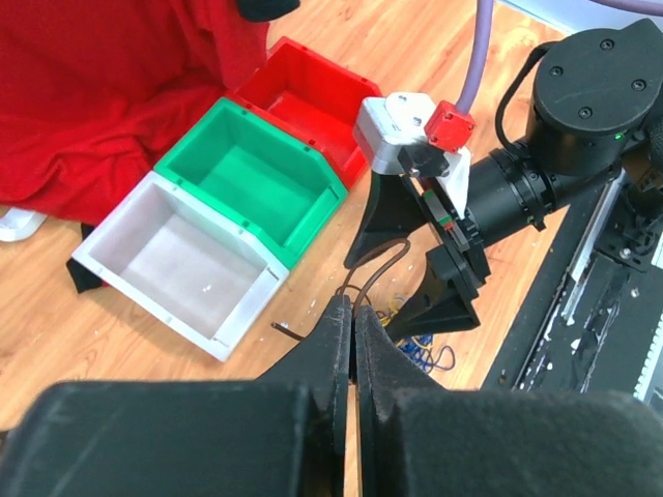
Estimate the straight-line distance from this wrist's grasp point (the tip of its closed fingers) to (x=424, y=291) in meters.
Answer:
0.15

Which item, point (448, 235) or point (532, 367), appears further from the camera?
point (532, 367)

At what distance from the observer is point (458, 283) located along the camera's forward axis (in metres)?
0.26

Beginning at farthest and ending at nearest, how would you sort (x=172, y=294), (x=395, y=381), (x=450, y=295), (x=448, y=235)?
(x=172, y=294) → (x=450, y=295) → (x=448, y=235) → (x=395, y=381)

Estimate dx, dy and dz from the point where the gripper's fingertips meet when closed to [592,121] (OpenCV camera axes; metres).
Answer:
(0.119, -0.081, 0.060)

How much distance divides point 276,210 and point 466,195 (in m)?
0.32

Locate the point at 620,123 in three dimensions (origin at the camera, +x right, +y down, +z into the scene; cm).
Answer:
(13.7, -5.9, 20.4)

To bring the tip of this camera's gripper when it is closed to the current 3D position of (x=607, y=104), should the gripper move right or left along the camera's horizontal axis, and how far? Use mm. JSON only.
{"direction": "right", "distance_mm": 126}

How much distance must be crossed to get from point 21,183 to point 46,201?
2.9 centimetres

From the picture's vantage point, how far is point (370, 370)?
0.09 metres

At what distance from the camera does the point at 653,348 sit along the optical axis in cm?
50.8

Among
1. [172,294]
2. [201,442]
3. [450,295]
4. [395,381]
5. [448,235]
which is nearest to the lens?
[201,442]

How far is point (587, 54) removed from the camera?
0.22 meters

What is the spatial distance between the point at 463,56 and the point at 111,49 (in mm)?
480

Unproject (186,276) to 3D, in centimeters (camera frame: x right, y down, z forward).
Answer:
(-16.8, 3.3, 53.2)

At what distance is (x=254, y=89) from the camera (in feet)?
1.87

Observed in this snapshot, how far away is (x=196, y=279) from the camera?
531 millimetres

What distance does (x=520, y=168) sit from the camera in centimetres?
28.0

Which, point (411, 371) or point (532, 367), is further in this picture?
point (532, 367)

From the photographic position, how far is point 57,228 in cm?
55.3

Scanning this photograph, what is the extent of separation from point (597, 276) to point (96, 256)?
58.1cm

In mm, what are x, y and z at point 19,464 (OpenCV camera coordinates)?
(-22, 15, 32)

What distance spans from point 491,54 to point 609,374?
1.583 feet

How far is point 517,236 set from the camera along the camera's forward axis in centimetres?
56.1

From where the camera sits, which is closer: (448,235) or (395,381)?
(395,381)

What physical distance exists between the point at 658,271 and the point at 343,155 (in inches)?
16.97

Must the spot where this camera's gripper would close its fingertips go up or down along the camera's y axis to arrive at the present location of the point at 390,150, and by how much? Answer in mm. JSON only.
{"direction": "up", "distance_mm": 71}
